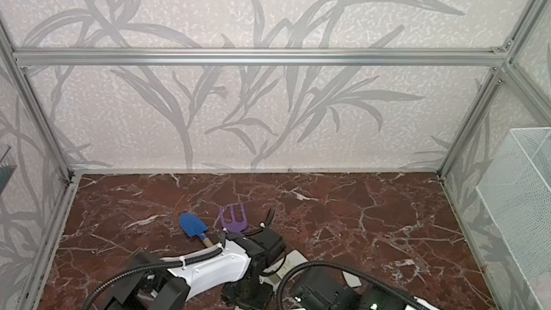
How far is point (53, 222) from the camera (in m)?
1.191
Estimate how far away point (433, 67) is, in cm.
102.9
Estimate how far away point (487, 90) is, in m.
1.037
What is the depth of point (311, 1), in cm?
90.1
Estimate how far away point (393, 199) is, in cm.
119.3
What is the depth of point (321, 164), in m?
1.276
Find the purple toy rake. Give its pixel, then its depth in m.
(233, 225), 1.118 m
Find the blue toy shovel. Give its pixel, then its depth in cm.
(193, 226), 111.1 cm
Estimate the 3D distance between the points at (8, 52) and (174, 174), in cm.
53.1
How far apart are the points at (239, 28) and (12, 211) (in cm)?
72.8
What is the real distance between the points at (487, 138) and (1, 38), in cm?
126.3
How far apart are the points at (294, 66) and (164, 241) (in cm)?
58.0
